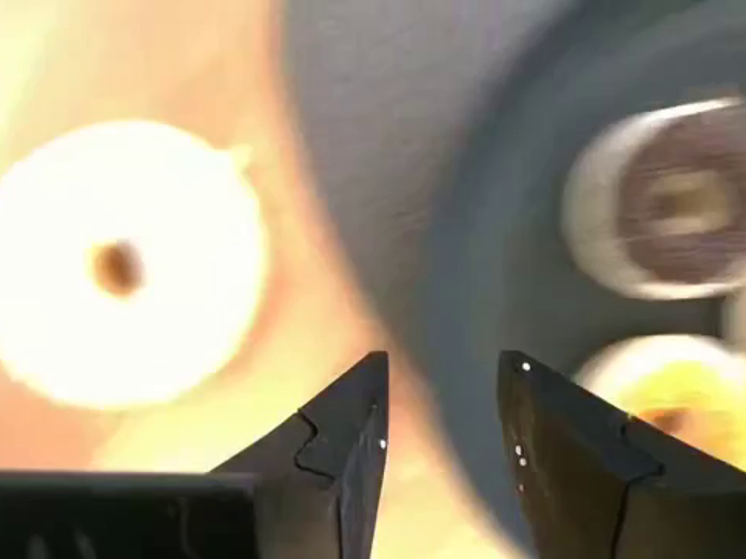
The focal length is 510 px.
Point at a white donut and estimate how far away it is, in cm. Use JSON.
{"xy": [109, 334], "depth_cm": 15.5}
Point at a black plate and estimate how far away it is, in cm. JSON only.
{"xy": [634, 56], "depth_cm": 14.1}
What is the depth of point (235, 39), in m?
0.16
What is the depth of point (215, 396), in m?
0.18
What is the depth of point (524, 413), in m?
0.09
